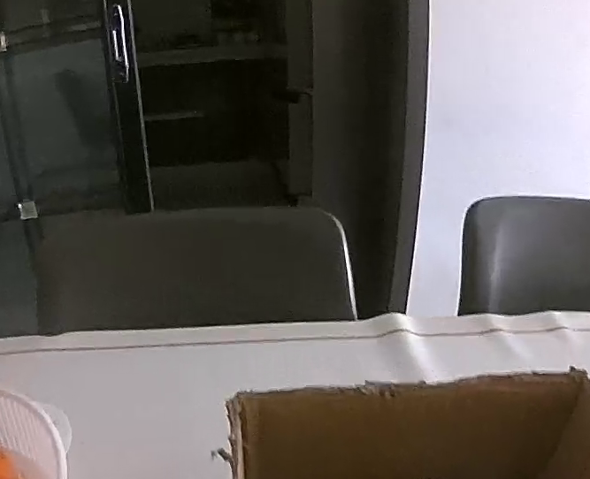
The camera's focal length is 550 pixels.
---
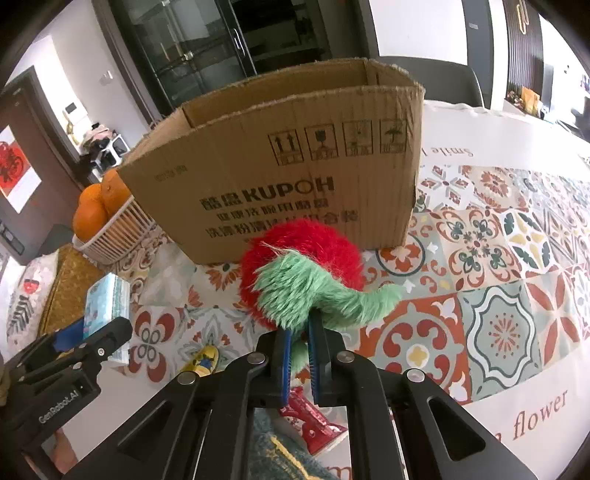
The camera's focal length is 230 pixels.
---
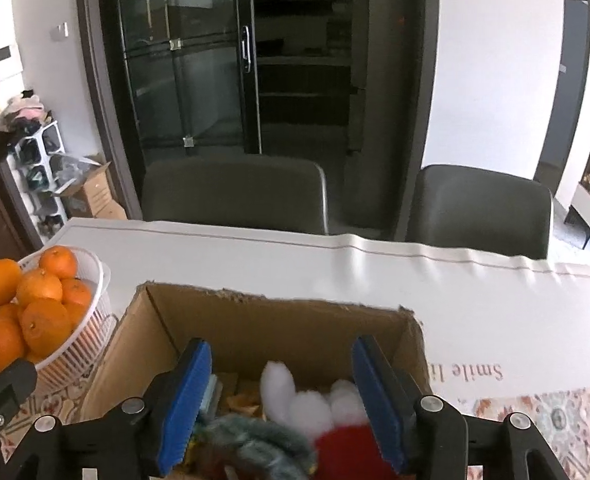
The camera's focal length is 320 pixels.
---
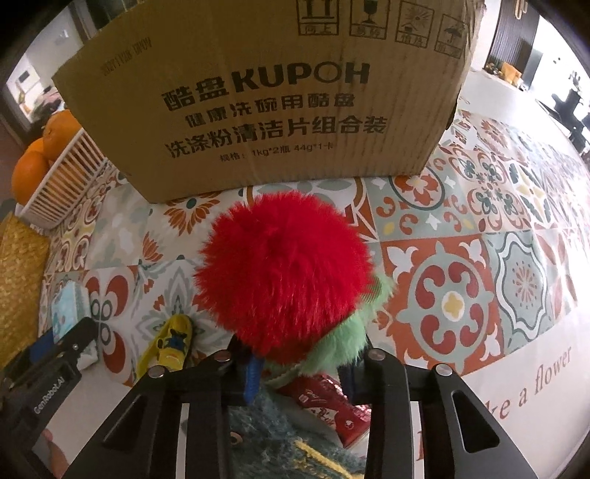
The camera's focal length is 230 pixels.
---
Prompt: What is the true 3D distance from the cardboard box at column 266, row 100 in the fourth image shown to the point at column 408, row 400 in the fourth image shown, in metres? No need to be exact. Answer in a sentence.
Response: The distance separating the cardboard box at column 266, row 100 in the fourth image shown and the point at column 408, row 400 in the fourth image shown is roughly 0.14 m.

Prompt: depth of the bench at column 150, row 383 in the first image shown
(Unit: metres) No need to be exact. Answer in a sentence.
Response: Judging by eye, the bench at column 150, row 383 in the first image shown is 0.52 m from the camera.

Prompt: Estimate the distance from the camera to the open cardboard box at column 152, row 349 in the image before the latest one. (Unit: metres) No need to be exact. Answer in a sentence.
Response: The estimated depth of the open cardboard box at column 152, row 349 in the image before the latest one from the camera is 0.26 m.

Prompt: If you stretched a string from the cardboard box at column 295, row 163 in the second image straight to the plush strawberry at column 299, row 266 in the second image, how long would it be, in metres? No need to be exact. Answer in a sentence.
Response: The actual distance between the cardboard box at column 295, row 163 in the second image and the plush strawberry at column 299, row 266 in the second image is close to 0.07 m.

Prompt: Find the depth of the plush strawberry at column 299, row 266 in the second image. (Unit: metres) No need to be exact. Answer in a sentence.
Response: The image puts the plush strawberry at column 299, row 266 in the second image at a depth of 0.11 m.

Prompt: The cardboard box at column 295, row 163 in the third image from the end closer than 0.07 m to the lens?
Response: No

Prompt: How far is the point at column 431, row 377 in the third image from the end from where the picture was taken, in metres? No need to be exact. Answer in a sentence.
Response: The point at column 431, row 377 in the third image from the end lies at roughly 0.13 m from the camera.

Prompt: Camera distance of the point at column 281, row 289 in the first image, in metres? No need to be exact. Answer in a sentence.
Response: The estimated depth of the point at column 281, row 289 in the first image from the camera is 0.62 m.

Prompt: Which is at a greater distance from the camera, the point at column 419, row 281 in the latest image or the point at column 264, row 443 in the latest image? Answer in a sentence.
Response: Checking the point at column 419, row 281 in the latest image against the point at column 264, row 443 in the latest image, the farther from the camera turns out to be the point at column 419, row 281 in the latest image.

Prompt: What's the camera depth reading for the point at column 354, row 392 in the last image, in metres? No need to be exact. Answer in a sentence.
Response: Judging by eye, the point at column 354, row 392 in the last image is 0.07 m from the camera.

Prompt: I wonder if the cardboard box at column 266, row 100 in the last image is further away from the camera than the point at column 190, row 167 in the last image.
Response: No

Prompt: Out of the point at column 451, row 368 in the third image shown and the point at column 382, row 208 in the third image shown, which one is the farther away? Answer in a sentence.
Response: Measured from the camera, the farther of the point at column 451, row 368 in the third image shown and the point at column 382, row 208 in the third image shown is the point at column 382, row 208 in the third image shown.

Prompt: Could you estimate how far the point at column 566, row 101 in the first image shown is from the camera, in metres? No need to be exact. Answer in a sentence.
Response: The point at column 566, row 101 in the first image shown is at a depth of 1.41 m.

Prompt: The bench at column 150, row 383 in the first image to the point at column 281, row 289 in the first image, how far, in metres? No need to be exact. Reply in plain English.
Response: Straight-line distance, the bench at column 150, row 383 in the first image to the point at column 281, row 289 in the first image: 0.19 m.

